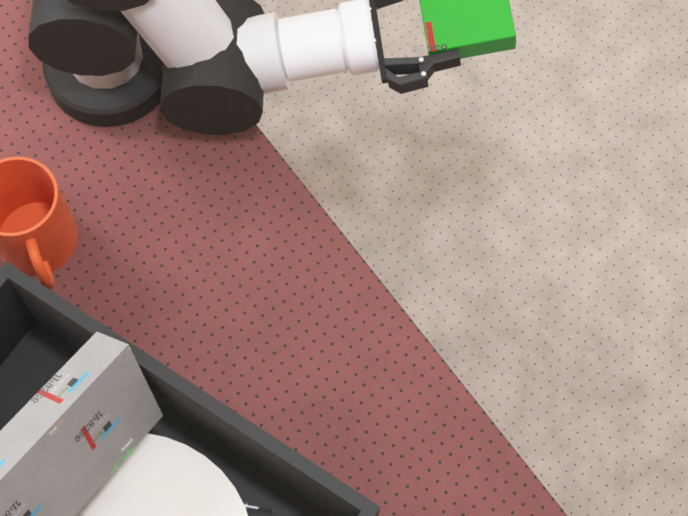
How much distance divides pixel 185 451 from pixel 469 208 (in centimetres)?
104.6

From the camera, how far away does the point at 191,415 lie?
1.101 m

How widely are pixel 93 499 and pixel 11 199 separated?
0.329 m

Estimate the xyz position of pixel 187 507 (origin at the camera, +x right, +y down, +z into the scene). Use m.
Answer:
(-0.138, 0.219, 1.049)

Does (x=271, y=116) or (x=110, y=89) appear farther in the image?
(x=271, y=116)

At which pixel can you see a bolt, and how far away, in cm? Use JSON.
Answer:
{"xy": [258, 508], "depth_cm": 110.7}

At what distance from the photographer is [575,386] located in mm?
1907

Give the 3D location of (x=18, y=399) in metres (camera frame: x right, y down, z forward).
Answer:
(-0.313, 0.136, 1.146)

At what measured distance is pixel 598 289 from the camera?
77.55 inches

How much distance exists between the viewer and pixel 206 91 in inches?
45.20

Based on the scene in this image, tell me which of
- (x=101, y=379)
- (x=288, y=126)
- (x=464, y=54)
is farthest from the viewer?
(x=288, y=126)

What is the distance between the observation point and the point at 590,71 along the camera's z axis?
2126 mm

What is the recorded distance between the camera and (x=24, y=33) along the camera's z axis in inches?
51.31

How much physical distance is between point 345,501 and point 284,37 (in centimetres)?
45.5

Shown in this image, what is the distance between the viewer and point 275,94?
209.7 centimetres

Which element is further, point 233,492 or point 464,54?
point 464,54

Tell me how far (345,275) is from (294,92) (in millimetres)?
952

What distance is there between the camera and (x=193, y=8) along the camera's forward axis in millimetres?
1108
